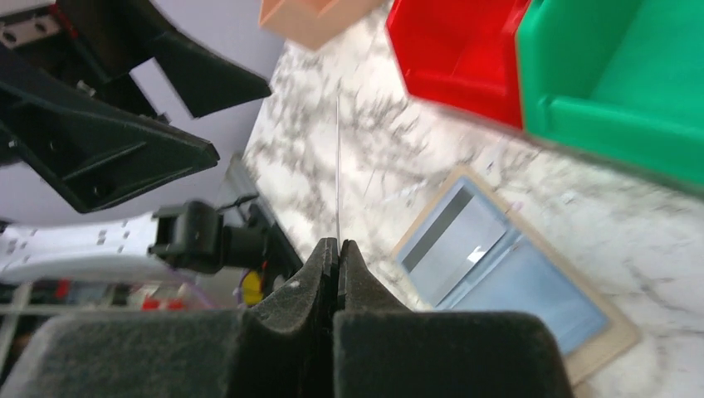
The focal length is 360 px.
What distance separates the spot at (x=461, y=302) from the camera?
27 centimetres
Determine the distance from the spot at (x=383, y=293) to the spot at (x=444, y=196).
22 centimetres
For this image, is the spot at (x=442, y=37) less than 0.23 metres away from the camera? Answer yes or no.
No
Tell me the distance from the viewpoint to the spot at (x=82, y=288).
225 centimetres
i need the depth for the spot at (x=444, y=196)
30 centimetres
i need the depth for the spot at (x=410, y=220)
32 centimetres
